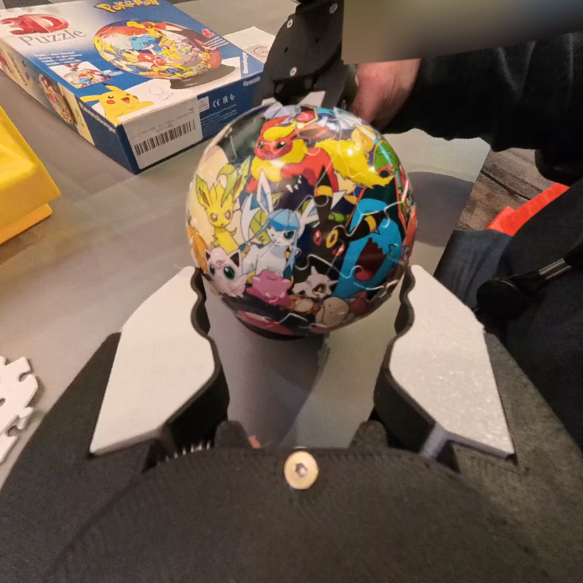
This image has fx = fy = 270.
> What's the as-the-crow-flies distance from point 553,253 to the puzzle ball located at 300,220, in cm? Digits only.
21.9
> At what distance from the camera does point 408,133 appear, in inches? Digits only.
14.8
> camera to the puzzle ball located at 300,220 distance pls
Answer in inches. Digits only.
3.8
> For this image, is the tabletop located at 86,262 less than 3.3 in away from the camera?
no
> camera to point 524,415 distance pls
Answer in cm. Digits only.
6.0
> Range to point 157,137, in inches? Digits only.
9.8
